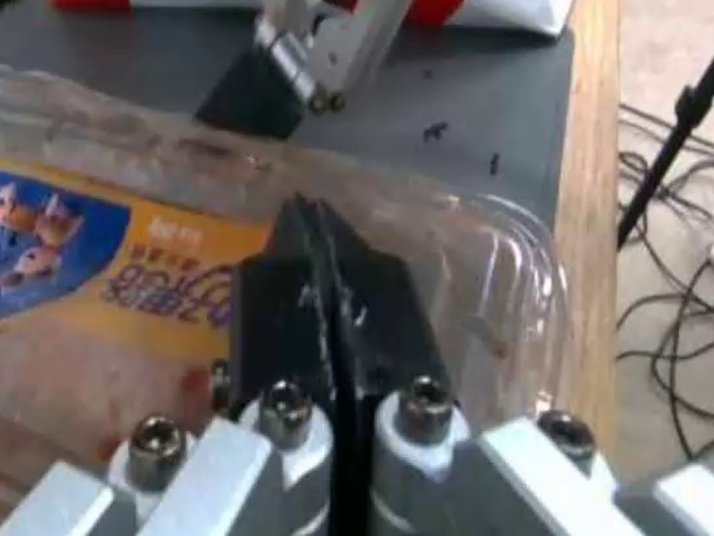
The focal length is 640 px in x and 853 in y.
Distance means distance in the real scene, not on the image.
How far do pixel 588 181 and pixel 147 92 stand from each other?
0.183m

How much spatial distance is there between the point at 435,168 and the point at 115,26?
205 mm

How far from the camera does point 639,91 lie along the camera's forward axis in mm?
1986

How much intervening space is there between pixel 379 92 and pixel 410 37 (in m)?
0.046

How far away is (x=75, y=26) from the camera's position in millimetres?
338

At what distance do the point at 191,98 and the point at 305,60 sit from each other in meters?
0.136

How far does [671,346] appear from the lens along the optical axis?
1318 millimetres

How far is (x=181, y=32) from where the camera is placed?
12.74 inches

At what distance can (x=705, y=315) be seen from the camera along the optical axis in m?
1.376

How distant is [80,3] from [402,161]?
23.4cm

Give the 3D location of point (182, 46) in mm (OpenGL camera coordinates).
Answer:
(-88, 84, -310)

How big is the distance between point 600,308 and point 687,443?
111.9 cm

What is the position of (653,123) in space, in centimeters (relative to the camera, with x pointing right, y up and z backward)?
(78.8, 29.6, -185.8)

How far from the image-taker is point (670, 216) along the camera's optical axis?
1594 mm

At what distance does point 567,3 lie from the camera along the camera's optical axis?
307 millimetres

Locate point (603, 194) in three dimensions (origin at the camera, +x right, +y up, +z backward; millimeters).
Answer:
(80, 19, -225)

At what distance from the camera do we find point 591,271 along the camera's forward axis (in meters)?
0.197

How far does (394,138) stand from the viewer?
0.243 meters
